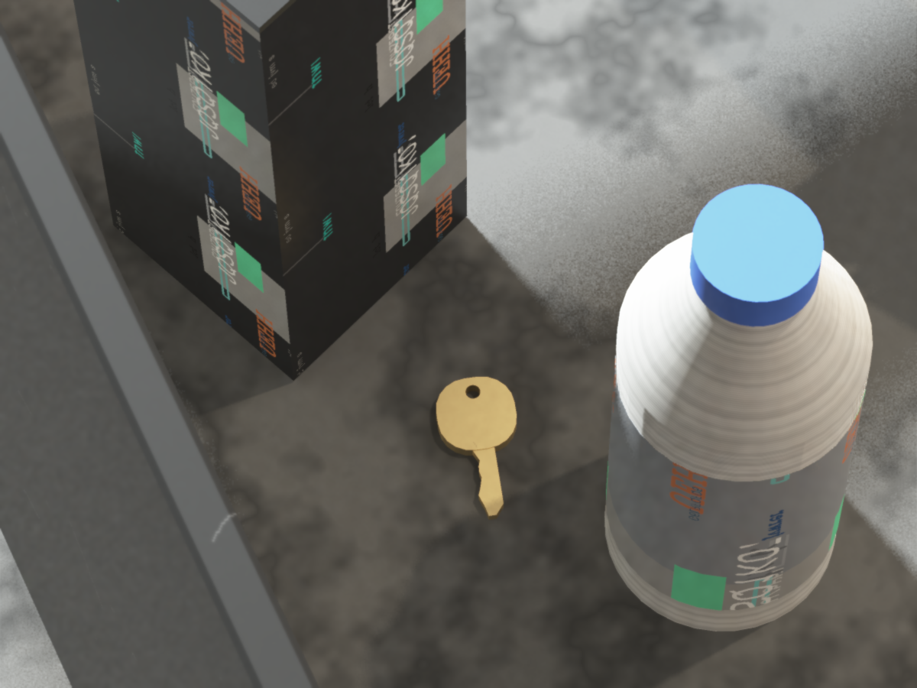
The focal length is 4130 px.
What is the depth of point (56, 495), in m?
0.752
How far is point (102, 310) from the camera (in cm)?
58.1
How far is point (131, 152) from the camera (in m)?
1.068
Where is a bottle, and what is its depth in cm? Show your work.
Position in the image: (734, 413)
Edge pixels: (612, 389), (857, 425)
Apparent span = sqrt((857 - 612)**2 + (425 - 389)**2) = 248 px
Physical span ~ 6.0 cm
Depth = focal length * physical span / apparent span = 4130 * 6.0 / 248 = 99.9 cm
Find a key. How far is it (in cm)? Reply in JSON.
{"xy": [479, 430], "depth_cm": 109.6}
